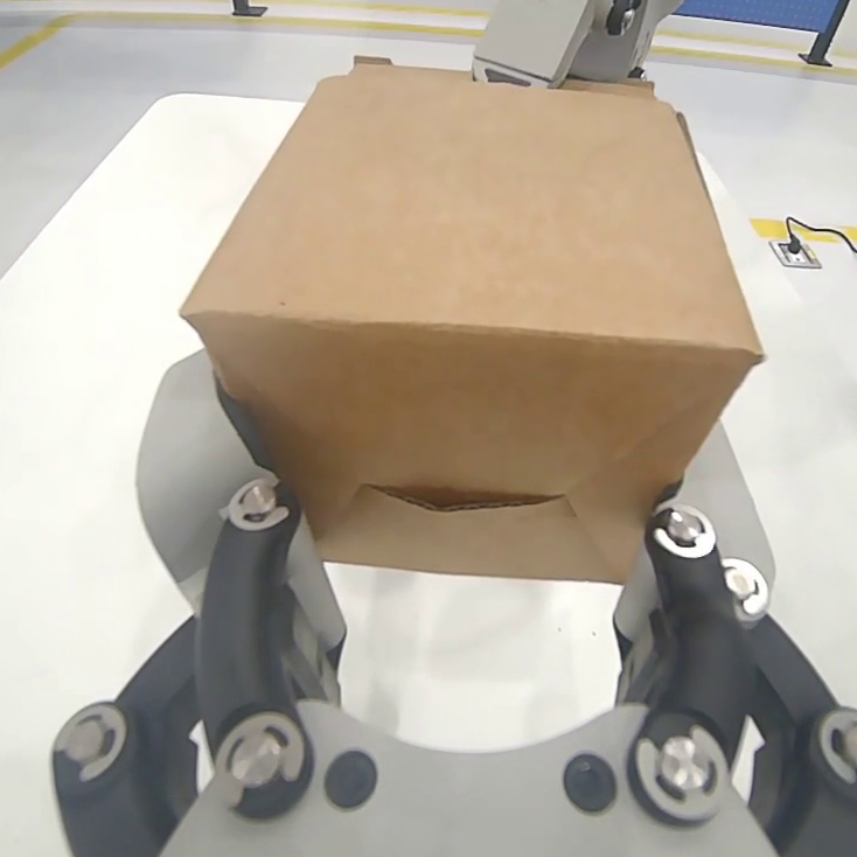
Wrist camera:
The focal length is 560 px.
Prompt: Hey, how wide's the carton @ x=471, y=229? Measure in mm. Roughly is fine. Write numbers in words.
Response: Eighty-one millimetres

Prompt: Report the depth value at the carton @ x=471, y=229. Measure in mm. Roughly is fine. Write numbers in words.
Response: Eighty-nine millimetres

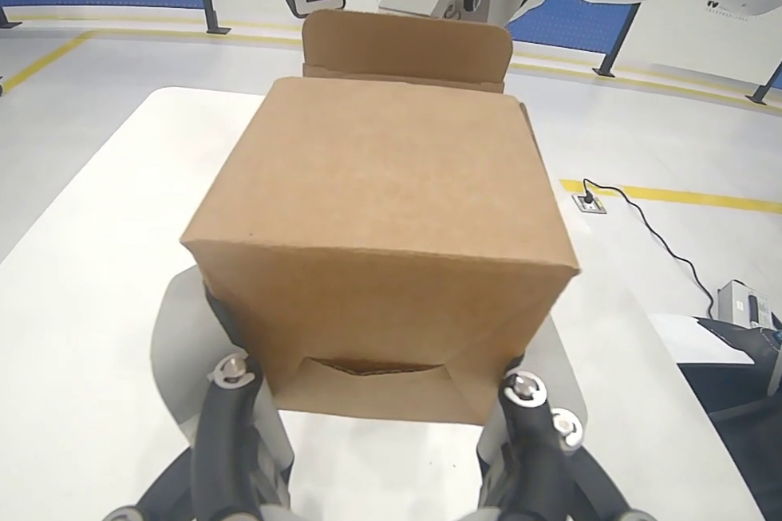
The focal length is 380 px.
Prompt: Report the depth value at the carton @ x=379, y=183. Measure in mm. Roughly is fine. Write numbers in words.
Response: Eighty-nine millimetres

